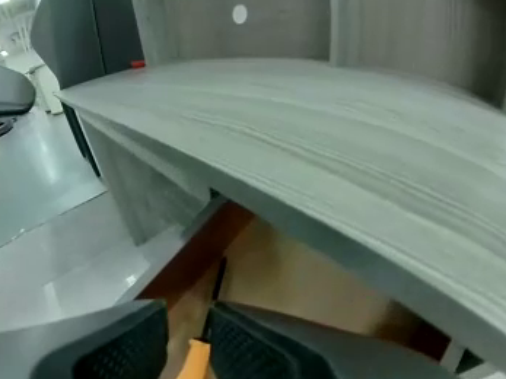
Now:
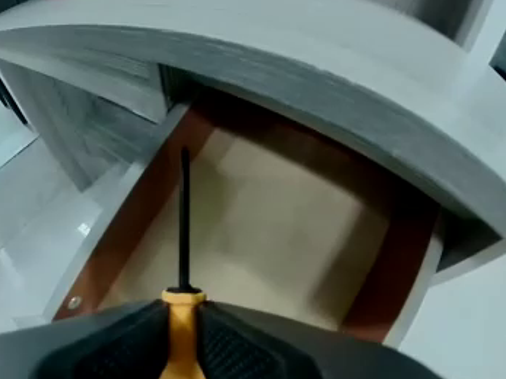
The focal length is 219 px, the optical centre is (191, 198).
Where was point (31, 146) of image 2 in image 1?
[100, 197]
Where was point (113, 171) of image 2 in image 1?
[168, 231]
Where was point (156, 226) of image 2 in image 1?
[194, 292]
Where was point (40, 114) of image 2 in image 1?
[112, 170]
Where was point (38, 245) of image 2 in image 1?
[86, 286]
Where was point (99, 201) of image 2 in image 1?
[148, 259]
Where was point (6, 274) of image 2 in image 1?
[49, 305]
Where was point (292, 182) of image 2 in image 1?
[324, 268]
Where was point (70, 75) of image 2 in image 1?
[140, 149]
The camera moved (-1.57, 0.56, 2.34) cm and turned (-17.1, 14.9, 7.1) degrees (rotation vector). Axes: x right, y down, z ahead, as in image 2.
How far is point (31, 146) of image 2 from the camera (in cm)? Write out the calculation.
Same point in image 1: (100, 197)
Lens distortion: too large to triangulate
Depth ≈ 69.4 cm
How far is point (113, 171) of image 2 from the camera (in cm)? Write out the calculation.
Same point in image 1: (168, 231)
Lens distortion: small
Without the rotation = (168, 231) rotated by (17.1, -14.9, -7.1) degrees = (108, 171)
Parallax in x = 108 - 113 = -5 px, too small to triangulate
Depth ≈ 94.0 cm
